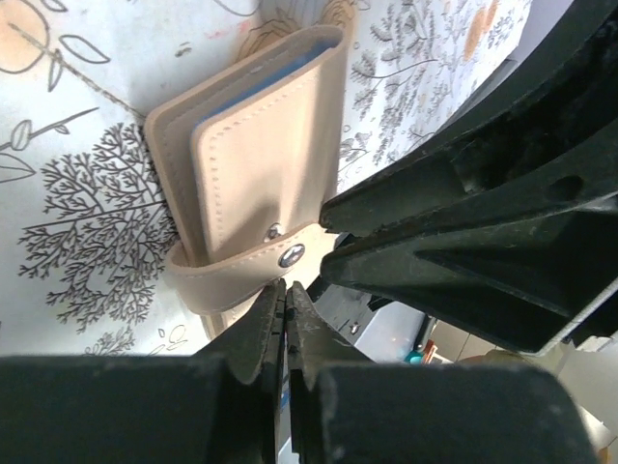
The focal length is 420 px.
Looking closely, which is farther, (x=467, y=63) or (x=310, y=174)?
(x=467, y=63)

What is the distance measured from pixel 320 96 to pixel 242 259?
5.6 cm

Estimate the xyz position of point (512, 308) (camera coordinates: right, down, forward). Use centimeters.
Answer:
(7.1, 2.7, 14.8)

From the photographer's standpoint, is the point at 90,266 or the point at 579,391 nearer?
the point at 90,266

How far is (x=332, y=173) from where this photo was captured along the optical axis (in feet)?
0.54

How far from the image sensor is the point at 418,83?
0.26m

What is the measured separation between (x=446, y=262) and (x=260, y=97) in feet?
0.26

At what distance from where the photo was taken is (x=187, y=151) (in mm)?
110

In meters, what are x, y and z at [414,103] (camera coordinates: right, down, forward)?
(0.067, -0.082, 0.269)

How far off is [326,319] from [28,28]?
0.24 m

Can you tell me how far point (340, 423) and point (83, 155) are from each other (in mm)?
84

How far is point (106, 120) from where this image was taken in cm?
9.0

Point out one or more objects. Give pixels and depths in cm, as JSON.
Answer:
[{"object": "card holder", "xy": [265, 174], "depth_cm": 12.5}]

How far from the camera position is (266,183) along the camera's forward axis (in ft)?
0.42

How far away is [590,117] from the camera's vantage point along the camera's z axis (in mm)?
115

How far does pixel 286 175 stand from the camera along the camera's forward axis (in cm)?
13.4

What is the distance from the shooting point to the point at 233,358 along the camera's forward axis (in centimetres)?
7.9

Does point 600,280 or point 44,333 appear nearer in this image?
point 44,333
